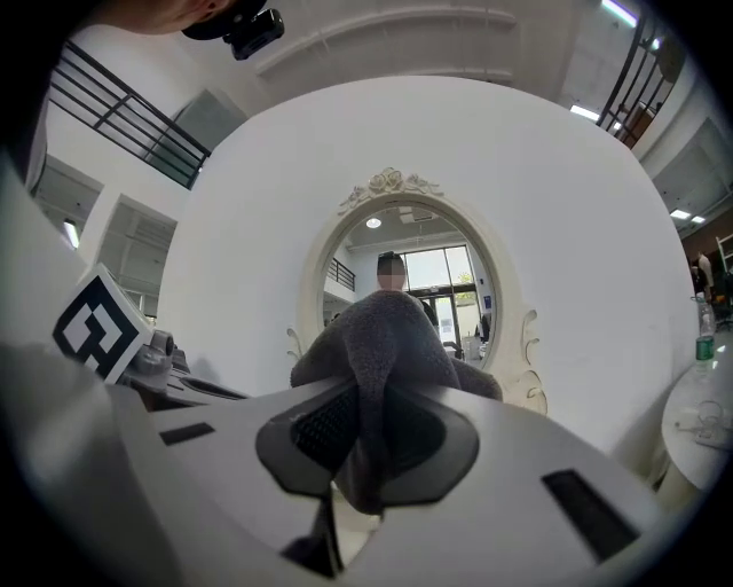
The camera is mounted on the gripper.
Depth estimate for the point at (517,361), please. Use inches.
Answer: about 11.0 inches
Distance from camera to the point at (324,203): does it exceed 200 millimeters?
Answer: yes
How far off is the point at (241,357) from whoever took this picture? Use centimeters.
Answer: about 52.9 centimeters
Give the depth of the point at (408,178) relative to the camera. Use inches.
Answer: about 16.9 inches
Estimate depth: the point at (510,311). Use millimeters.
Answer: about 302 millimeters
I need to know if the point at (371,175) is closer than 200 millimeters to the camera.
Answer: no
